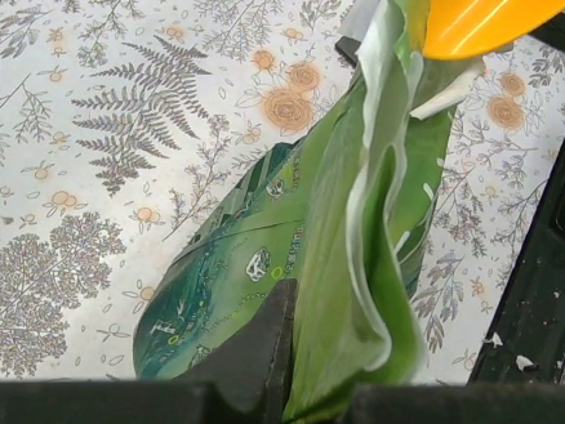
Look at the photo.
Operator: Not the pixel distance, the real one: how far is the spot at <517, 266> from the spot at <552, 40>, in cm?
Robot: Around 27.9cm
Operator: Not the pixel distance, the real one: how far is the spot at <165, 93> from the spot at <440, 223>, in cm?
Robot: Around 25.4cm
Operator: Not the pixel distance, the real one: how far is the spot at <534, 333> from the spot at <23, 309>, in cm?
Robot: Around 38.1cm
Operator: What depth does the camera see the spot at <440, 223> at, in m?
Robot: Around 0.423m
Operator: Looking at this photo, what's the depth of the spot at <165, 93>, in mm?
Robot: Around 427mm
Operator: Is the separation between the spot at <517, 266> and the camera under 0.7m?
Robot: Yep
